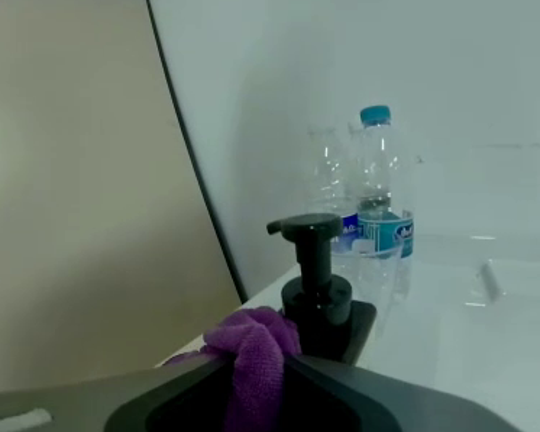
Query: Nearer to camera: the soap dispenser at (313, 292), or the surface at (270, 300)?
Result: The soap dispenser at (313, 292)
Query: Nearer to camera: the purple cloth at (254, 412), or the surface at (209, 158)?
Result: The purple cloth at (254, 412)
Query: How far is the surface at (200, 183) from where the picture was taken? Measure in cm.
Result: 63.5 centimeters
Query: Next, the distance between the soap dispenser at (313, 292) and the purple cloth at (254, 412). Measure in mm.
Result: 76 millimeters
